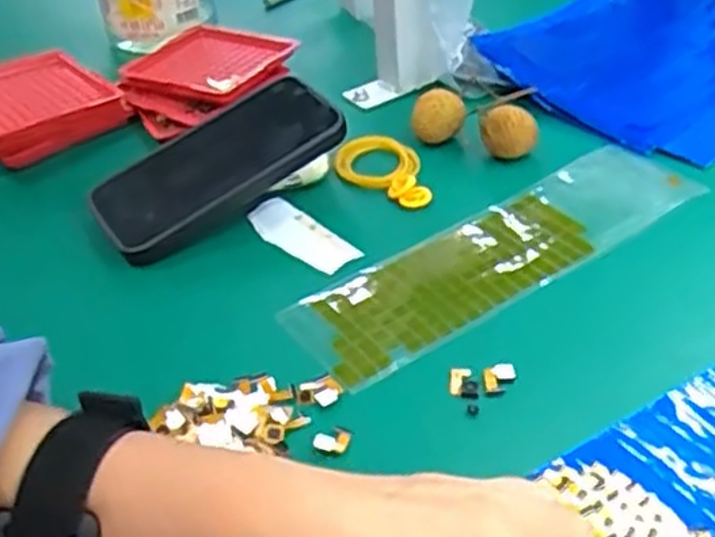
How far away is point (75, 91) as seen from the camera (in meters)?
0.666

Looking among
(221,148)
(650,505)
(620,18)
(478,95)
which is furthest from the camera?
(620,18)

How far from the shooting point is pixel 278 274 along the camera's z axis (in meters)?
0.514

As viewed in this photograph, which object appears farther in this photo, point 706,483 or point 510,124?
point 510,124

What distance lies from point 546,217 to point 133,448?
33.0 centimetres

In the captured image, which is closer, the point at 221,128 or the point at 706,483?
the point at 706,483

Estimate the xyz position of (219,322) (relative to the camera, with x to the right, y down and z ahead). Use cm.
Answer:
(-8.1, 3.1, 51.6)

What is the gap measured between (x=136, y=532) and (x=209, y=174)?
31.2cm

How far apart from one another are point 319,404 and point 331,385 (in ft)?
0.038

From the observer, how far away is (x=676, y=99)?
641 mm

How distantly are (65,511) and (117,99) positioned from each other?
41.5 cm

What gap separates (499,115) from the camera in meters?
0.569

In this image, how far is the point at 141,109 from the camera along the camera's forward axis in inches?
24.82

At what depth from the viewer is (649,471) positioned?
38.8 centimetres

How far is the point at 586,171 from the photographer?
568 mm

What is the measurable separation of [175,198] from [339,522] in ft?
1.001

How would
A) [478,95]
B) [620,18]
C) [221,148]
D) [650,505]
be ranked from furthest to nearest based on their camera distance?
1. [620,18]
2. [478,95]
3. [221,148]
4. [650,505]

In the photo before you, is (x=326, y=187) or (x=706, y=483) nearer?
(x=706, y=483)

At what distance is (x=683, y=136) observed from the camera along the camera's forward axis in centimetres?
60.6

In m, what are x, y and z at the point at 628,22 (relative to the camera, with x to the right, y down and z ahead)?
(0.230, -0.208, 0.745)

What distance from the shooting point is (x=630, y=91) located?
0.647m

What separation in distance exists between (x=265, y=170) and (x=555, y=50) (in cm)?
28.6

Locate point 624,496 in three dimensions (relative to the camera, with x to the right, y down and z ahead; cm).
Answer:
(11.4, 9.7, 37.3)
